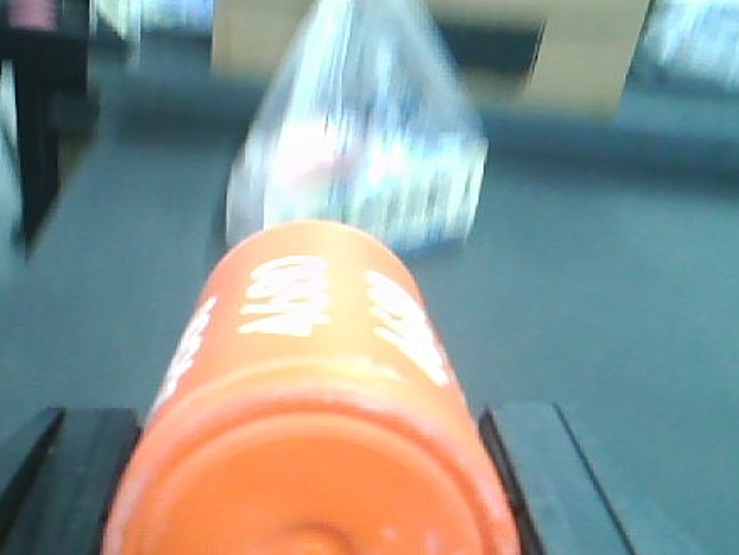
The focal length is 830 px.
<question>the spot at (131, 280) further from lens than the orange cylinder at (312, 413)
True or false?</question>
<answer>True.</answer>
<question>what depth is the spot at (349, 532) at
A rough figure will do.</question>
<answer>About 3 in.</answer>
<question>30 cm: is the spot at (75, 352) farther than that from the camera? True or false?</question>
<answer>True.</answer>
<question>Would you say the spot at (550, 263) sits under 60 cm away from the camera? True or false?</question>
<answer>False.</answer>
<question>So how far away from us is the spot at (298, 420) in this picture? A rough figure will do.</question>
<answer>That's 3 in.</answer>
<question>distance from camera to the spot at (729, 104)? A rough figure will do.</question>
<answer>44 in or so.</answer>
